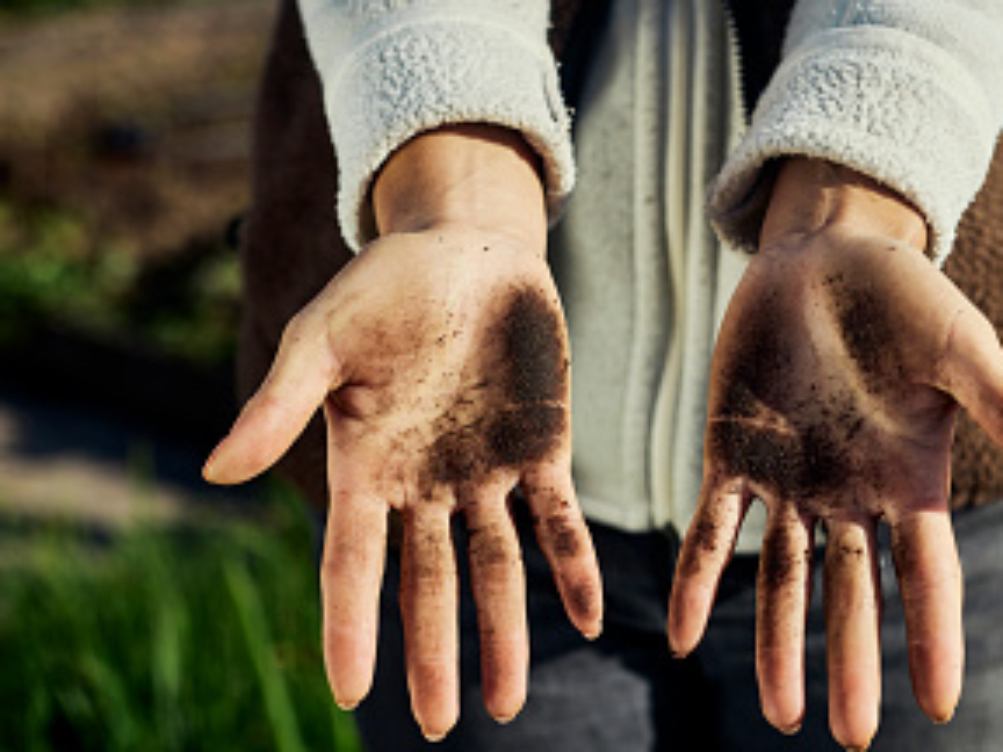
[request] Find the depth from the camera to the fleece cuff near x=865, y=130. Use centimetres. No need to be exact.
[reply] Approx. 81 cm.
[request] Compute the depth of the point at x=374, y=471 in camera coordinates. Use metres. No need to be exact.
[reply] Approx. 0.82 m.
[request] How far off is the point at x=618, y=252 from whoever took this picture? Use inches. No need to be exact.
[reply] Approx. 36 in.
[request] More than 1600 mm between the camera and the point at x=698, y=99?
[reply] Nope.
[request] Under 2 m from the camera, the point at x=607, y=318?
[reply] Yep.
